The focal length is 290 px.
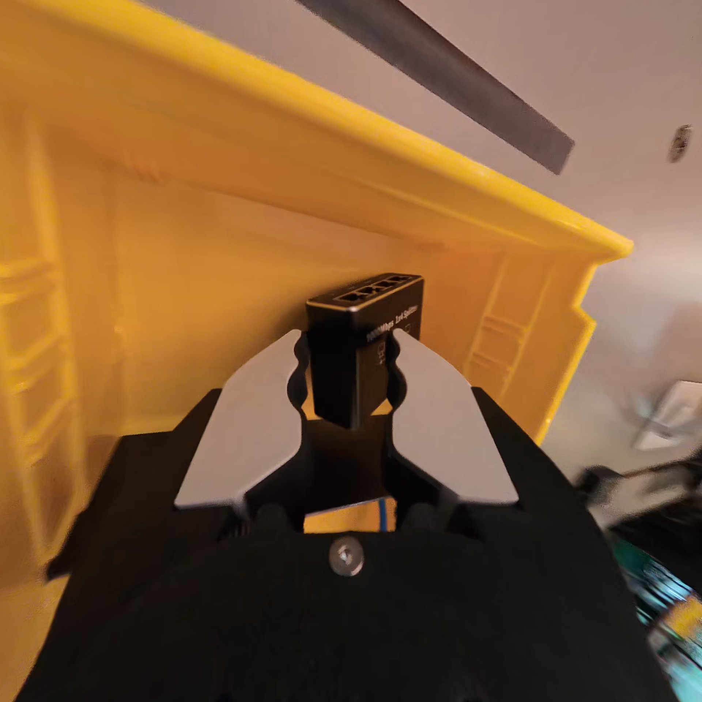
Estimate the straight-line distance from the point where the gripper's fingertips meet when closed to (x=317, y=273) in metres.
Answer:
0.053

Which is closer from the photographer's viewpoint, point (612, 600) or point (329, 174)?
point (612, 600)

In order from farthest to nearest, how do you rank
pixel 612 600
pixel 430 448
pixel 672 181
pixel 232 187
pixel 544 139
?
pixel 672 181, pixel 544 139, pixel 232 187, pixel 430 448, pixel 612 600

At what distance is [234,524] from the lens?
0.063m

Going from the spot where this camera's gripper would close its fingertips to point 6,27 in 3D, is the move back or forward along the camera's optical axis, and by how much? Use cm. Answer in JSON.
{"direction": "back", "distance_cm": 10.0}

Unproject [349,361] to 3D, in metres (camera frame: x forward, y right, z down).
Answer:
(0.134, -0.001, 0.005)

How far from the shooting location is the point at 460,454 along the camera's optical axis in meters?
0.072

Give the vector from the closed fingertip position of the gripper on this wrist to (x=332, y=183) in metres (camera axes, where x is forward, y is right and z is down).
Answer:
(-0.044, -0.005, -0.051)

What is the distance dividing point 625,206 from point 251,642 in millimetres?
432

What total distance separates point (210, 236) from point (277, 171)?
6.6cm

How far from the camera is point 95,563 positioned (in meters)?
0.053

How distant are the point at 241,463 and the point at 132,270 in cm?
12.0

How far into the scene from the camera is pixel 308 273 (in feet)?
0.569

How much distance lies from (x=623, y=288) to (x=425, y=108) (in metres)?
0.378

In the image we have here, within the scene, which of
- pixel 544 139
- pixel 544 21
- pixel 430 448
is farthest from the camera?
pixel 544 139

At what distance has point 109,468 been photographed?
0.139 metres

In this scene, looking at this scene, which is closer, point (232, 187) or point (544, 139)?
point (232, 187)

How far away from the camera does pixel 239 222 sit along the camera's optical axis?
0.149m

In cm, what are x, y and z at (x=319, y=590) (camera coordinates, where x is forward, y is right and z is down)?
(4.6, -0.5, 3.8)

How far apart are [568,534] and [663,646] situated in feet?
18.960

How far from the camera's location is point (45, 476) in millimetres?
94

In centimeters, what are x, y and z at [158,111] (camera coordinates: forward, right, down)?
(6.8, -4.5, -5.5)

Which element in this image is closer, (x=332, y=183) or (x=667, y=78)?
(x=332, y=183)

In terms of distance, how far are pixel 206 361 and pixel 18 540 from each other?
3.83 inches

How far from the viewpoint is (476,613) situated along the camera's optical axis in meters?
0.044

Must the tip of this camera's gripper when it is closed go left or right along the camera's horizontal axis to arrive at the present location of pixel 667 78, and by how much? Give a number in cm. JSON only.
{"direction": "right", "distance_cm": 25.9}

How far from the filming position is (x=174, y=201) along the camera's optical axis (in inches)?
5.31
